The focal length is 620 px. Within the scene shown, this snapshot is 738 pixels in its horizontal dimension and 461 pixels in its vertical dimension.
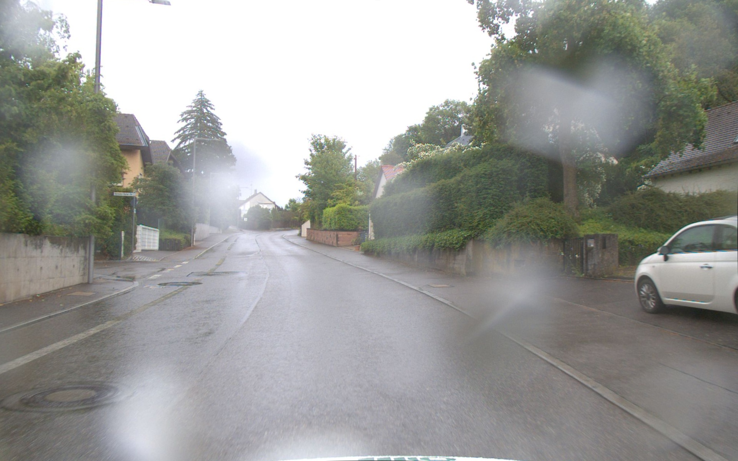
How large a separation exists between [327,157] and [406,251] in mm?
38952

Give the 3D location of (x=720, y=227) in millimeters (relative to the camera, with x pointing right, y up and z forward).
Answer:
(5016, -8, 9011)

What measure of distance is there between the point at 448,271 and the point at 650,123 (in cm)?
894

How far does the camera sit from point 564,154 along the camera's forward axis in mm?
20011

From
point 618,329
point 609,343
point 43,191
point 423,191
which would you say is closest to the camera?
point 609,343

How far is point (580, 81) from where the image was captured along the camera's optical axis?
2079cm

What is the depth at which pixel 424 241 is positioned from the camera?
2513 centimetres

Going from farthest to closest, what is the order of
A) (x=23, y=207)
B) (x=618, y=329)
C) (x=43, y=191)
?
(x=43, y=191) > (x=23, y=207) > (x=618, y=329)

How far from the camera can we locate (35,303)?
13202 mm

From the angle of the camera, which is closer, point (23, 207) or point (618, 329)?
point (618, 329)

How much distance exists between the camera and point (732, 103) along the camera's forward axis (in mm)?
31215

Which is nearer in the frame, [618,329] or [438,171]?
[618,329]

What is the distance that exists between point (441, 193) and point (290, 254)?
15225 millimetres

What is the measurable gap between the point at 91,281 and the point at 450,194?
42.4ft

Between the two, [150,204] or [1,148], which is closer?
[1,148]

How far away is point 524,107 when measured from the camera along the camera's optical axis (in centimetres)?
2048

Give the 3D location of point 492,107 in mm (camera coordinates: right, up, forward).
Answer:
(3660, 3544, 19356)

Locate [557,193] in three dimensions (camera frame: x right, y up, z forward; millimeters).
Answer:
(6679, 1158, 22782)

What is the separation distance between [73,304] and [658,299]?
11.7 metres

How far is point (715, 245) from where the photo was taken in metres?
9.03

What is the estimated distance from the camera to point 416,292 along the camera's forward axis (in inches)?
582

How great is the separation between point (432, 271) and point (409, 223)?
8431 millimetres

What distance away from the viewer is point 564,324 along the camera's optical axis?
30.5 feet
